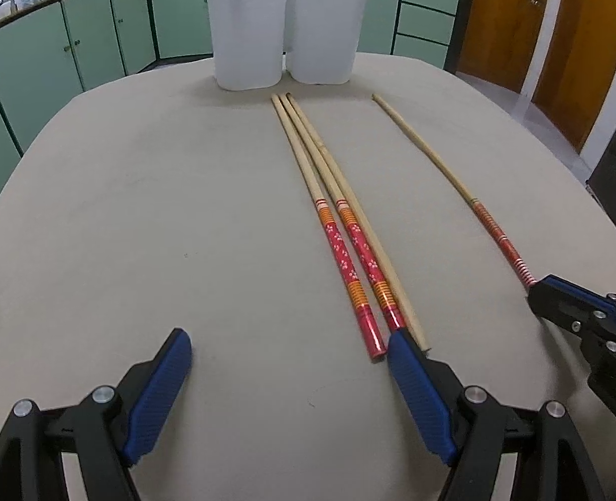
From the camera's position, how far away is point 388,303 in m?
0.128

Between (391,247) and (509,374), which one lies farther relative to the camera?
(391,247)

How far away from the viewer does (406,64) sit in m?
0.369

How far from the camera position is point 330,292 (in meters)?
0.135

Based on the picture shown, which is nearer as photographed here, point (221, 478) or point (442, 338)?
point (221, 478)

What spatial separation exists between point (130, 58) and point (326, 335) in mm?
2171

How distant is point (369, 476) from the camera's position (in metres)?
0.087

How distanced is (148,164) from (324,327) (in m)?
0.161

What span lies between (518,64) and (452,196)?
9.884ft

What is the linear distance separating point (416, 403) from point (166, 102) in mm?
305

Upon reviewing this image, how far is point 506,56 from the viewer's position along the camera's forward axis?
189.1cm

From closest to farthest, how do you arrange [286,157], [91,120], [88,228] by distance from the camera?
[88,228], [286,157], [91,120]

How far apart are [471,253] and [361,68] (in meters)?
0.287

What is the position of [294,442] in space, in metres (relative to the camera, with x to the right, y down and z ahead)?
(-0.004, 0.068, 0.095)

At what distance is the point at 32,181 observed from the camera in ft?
0.587

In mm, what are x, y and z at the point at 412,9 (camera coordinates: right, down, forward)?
(683, -1504, 1408)

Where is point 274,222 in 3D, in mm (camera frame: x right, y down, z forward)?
(-17, -14, 159)

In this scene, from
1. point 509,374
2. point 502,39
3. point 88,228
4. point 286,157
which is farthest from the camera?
point 502,39

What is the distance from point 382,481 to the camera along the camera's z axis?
0.086m

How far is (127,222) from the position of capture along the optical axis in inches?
6.06

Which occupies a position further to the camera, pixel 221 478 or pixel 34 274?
pixel 34 274

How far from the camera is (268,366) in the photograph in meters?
0.113
